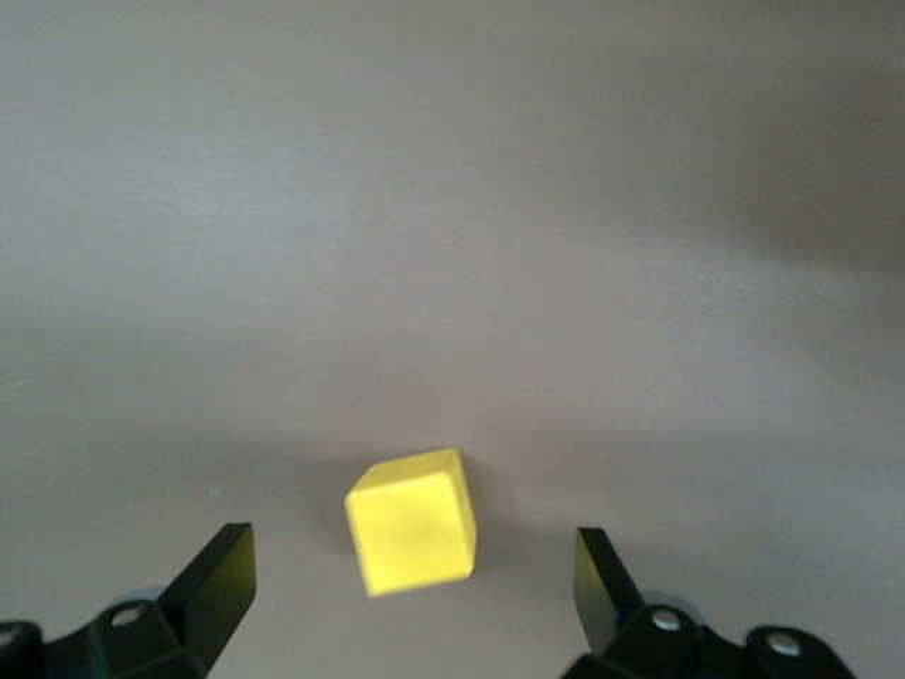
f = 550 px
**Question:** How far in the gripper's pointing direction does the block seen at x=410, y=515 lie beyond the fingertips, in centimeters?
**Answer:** 8.3 cm

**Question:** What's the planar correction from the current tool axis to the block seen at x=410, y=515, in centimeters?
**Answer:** 0.9 cm left; 2.9 cm down

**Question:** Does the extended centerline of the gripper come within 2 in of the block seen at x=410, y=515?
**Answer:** yes

